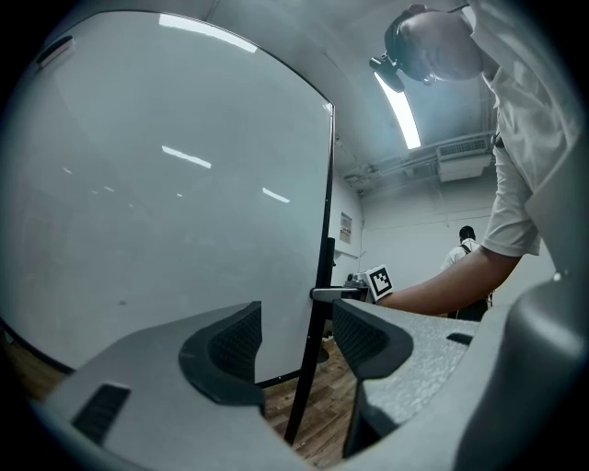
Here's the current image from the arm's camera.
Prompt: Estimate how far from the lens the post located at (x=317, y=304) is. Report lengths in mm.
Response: ~282 millimetres

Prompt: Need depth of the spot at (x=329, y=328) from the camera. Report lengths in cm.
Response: ~197.2 centimetres

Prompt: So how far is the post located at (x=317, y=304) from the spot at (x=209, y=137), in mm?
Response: ~351 millimetres

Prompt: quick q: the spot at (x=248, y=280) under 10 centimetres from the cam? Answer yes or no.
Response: no

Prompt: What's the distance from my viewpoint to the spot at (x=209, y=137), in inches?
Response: ~5.6 inches

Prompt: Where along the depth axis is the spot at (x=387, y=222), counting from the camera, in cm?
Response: ~285.7 centimetres

